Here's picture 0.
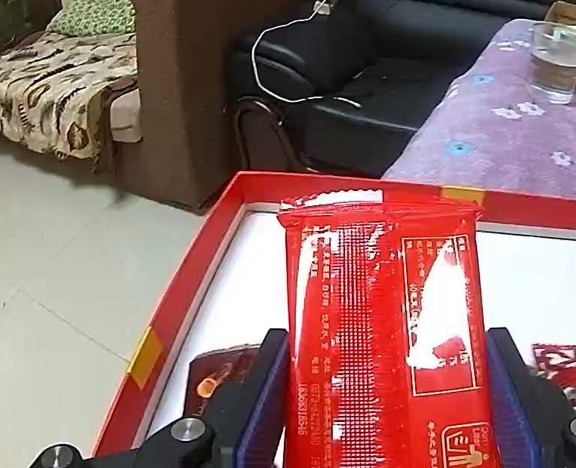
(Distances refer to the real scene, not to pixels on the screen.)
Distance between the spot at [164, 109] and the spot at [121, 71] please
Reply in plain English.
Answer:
The estimated distance from the spot at [121, 71] to the spot at [164, 109] is 0.43 metres.
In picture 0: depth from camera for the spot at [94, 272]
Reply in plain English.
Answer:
The camera depth at the spot at [94, 272] is 1.37 metres.
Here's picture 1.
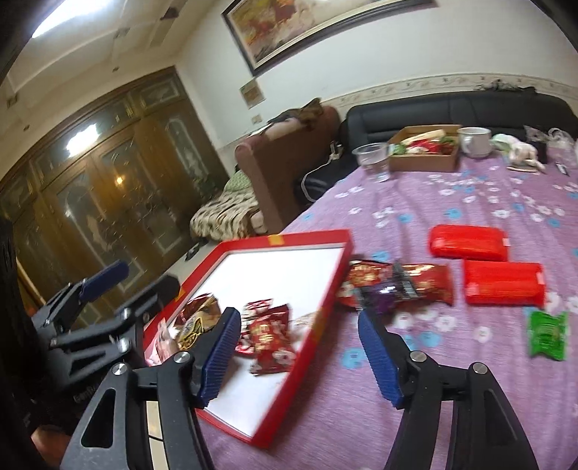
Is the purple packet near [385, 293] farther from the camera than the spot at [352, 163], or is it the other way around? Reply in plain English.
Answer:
Comparing how far the purple packet near [385, 293] and the spot at [352, 163] are from the camera, the farther is the spot at [352, 163].
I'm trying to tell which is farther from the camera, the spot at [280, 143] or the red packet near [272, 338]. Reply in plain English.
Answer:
For the spot at [280, 143] versus the red packet near [272, 338], the deeper object is the spot at [280, 143].
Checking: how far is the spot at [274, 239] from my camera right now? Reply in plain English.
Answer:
The spot at [274, 239] is at a depth of 0.36 metres.
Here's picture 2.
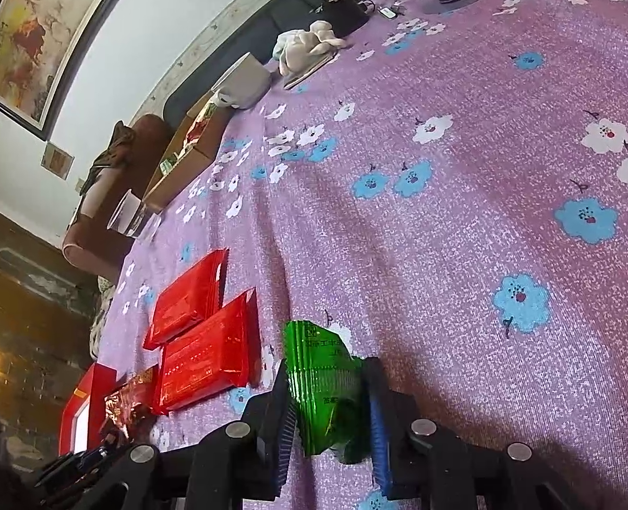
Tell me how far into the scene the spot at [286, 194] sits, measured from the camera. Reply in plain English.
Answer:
Measured from the camera, the spot at [286, 194] is 0.23 metres away.
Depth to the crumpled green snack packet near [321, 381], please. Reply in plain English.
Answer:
The crumpled green snack packet near [321, 381] lies at roughly 0.09 metres from the camera.
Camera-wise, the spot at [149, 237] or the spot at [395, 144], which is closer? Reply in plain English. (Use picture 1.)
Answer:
Looking at the spot at [149, 237] and the spot at [395, 144], the camera sits closer to the spot at [395, 144].
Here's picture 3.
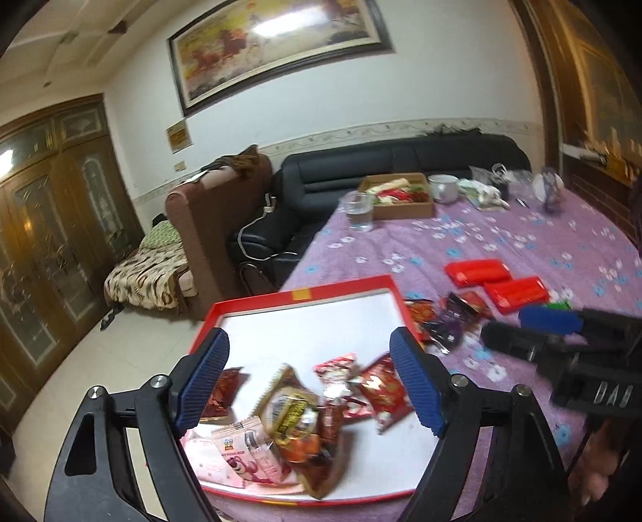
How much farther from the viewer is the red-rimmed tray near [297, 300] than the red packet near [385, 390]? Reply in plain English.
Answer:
How much farther the red-rimmed tray near [297, 300] is than the red packet near [385, 390] from the camera: 0.16 metres.
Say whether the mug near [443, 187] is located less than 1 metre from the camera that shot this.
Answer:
yes
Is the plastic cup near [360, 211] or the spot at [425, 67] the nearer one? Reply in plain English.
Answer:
Between the plastic cup near [360, 211] and the spot at [425, 67], the one closer to the camera is the plastic cup near [360, 211].
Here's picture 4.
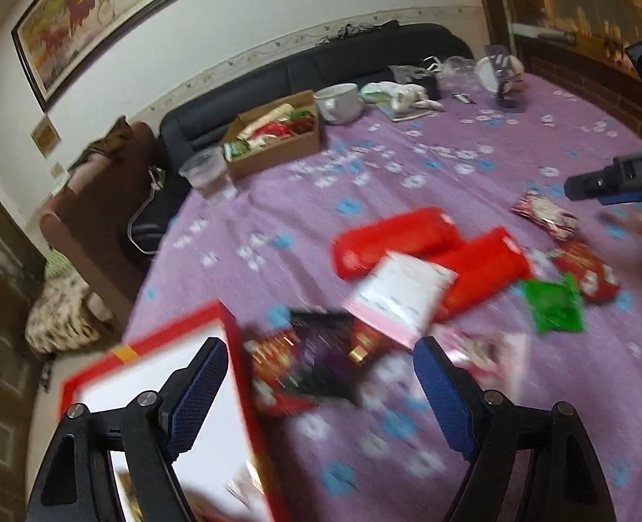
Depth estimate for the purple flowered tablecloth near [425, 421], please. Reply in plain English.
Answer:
In this image, the depth of the purple flowered tablecloth near [425, 421] is roughly 0.14 metres.
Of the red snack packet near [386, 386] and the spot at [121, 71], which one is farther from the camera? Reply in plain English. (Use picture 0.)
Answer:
Of the spot at [121, 71] and the red snack packet near [386, 386], the camera is farther from the spot at [121, 71].
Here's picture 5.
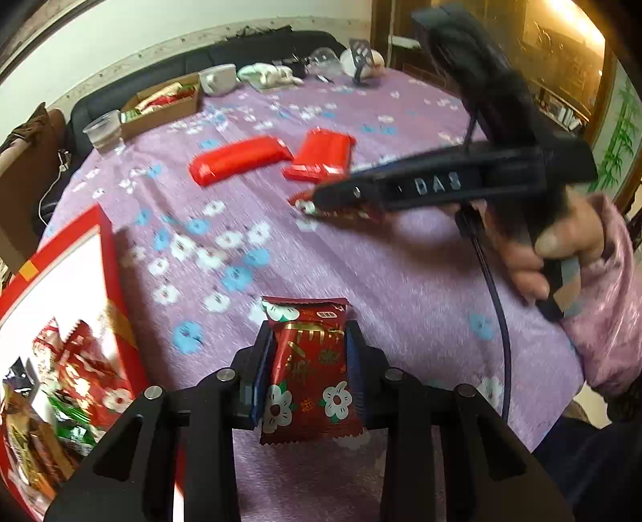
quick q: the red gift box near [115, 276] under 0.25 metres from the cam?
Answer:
yes
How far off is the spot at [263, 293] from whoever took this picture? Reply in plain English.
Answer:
The camera sees the spot at [263, 293] at a depth of 0.16 metres.
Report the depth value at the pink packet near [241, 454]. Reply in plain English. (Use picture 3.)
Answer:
The pink packet near [241, 454] has a depth from the camera of 0.14 metres.
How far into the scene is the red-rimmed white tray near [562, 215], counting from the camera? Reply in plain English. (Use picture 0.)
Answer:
The camera sees the red-rimmed white tray near [562, 215] at a depth of 0.24 metres.
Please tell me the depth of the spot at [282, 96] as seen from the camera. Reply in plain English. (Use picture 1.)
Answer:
The camera sees the spot at [282, 96] at a depth of 2.01 metres.
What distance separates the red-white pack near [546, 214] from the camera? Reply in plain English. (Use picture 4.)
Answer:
The red-white pack near [546, 214] lies at roughly 0.19 metres from the camera.
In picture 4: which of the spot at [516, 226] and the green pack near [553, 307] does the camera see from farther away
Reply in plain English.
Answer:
Checking the spot at [516, 226] against the green pack near [553, 307], the farther from the camera turns out to be the spot at [516, 226].
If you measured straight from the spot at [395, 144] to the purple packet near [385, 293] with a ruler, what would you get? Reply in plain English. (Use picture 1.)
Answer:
The real-world distance between the spot at [395, 144] and the purple packet near [385, 293] is approximately 0.49 metres.
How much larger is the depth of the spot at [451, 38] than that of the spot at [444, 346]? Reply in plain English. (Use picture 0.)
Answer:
The additional distance from the camera to the spot at [451, 38], beyond the spot at [444, 346], is 1.21 metres.
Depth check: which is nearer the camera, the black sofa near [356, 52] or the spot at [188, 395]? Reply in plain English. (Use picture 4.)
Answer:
Out of the black sofa near [356, 52] and the spot at [188, 395], closest to the camera is the spot at [188, 395].
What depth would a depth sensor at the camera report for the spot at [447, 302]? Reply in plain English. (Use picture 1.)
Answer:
The depth of the spot at [447, 302] is 0.18 metres.
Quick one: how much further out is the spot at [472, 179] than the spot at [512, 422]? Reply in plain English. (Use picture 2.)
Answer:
Relative to the spot at [512, 422], the spot at [472, 179] is further back by 0.06 metres.
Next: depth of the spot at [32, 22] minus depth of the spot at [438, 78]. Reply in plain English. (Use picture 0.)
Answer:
Depth-wise, the spot at [32, 22] exceeds the spot at [438, 78] by 1.20 metres.
